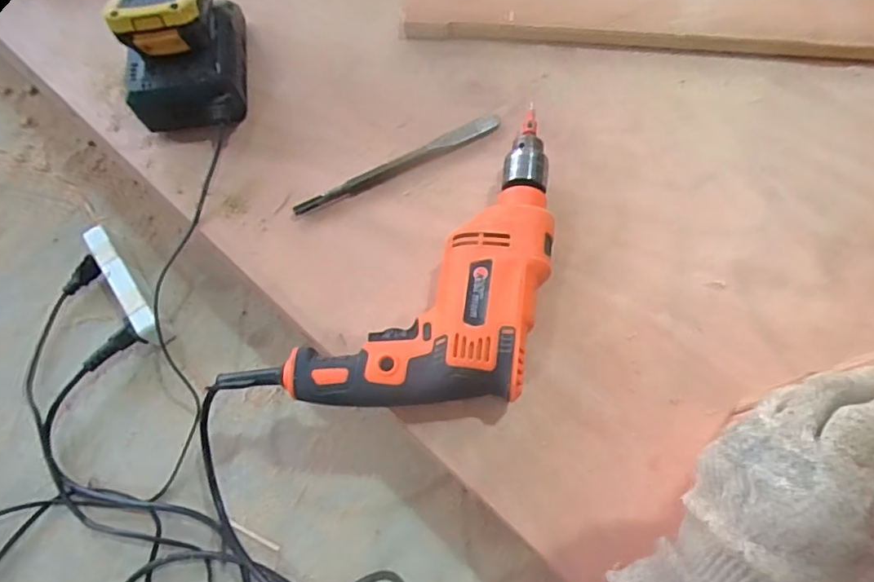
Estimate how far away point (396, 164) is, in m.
0.524
